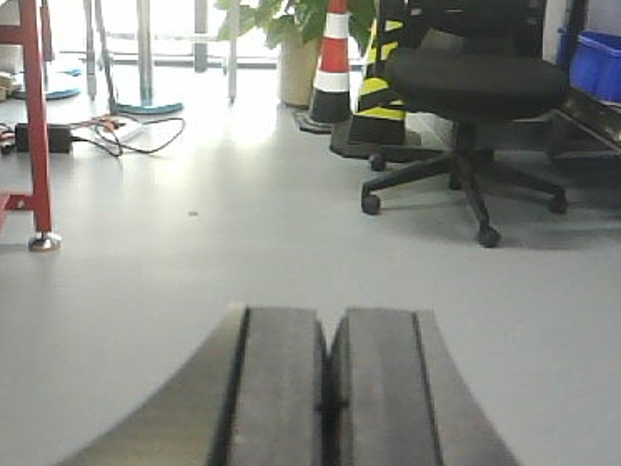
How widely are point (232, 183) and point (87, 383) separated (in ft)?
3.53

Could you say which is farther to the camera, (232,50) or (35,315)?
(232,50)

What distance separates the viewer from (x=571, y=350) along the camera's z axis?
1.77 m

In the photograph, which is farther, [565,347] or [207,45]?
[207,45]

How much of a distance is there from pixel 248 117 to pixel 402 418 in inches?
123.72

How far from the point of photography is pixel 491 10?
8.050 ft

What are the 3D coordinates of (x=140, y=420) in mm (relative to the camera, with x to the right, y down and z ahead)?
(-19, 21, 92)

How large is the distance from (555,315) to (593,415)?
0.38 meters

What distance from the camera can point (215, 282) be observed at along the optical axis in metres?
1.96

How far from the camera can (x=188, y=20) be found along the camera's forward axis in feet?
12.63

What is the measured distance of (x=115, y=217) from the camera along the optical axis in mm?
2277

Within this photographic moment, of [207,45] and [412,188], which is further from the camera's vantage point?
[207,45]

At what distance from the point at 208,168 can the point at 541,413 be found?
4.730ft

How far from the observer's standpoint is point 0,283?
1.91 meters

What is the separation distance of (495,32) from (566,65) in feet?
0.84

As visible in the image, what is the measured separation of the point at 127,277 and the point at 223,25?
1629 millimetres

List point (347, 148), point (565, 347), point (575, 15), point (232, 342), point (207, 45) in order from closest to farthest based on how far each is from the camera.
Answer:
point (232, 342) → point (565, 347) → point (575, 15) → point (347, 148) → point (207, 45)

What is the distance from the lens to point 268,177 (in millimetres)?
2617

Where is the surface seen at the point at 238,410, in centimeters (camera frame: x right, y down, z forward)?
(-0.8, 2.0, 9.6)

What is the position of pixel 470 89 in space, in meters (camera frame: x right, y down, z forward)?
(0.412, -0.370, 2.070)

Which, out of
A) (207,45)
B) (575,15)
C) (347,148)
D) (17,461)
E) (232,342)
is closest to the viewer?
(232,342)

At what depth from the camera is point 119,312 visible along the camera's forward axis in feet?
5.96

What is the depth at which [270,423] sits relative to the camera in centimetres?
9.5
